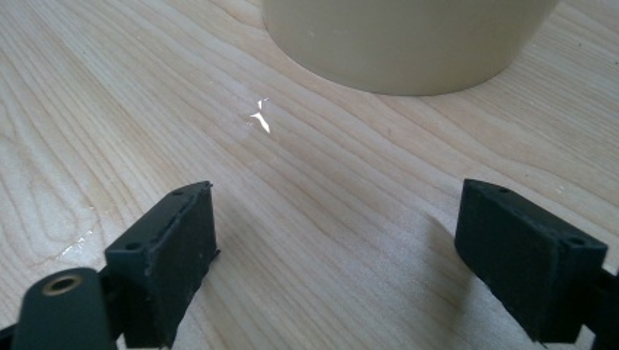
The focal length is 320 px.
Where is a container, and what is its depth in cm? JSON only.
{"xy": [409, 38], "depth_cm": 10.8}
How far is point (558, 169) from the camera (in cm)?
11.7
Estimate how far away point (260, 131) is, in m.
0.12
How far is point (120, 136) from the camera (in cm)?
12.3
